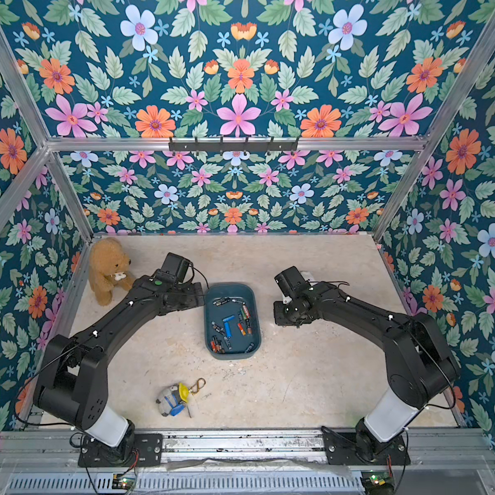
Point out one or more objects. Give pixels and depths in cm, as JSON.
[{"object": "keychain toy with yellow cap", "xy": [172, 401], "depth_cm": 78.7}]
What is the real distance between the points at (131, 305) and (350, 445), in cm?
64.5
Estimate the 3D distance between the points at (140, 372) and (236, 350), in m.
0.288
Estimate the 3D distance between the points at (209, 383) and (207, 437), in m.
0.134
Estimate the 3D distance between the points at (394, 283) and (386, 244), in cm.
17.0
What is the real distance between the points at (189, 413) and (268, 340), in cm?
31.2
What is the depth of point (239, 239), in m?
1.223
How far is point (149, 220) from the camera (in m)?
1.210
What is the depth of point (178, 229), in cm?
124.7
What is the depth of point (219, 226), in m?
1.238
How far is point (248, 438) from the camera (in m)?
0.783
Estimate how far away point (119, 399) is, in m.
0.843
